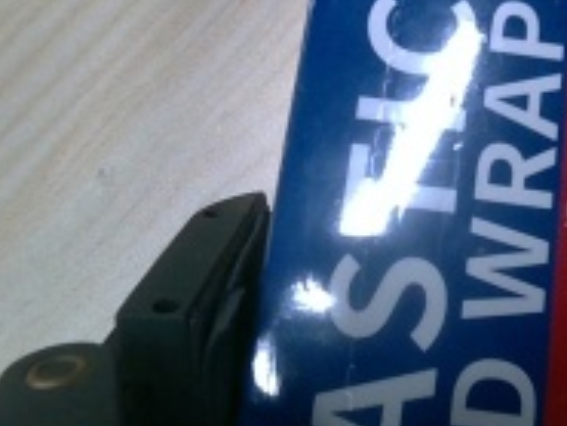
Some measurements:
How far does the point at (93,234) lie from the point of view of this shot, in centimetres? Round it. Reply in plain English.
The camera is separated from the point at (93,234) by 13 cm.
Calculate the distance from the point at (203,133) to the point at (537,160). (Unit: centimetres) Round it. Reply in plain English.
As the crow flies, the point at (203,133) to the point at (537,160) is 8 cm.
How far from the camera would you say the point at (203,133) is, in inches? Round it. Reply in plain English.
Along the camera's viewing axis, the point at (203,133) is 5 in out.
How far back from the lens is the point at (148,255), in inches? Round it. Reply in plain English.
In camera coordinates, the point at (148,255) has a depth of 5 in.
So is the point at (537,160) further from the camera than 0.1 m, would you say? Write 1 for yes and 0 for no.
0
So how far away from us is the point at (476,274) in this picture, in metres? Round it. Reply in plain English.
The z-distance from the camera to the point at (476,274) is 0.08 m.
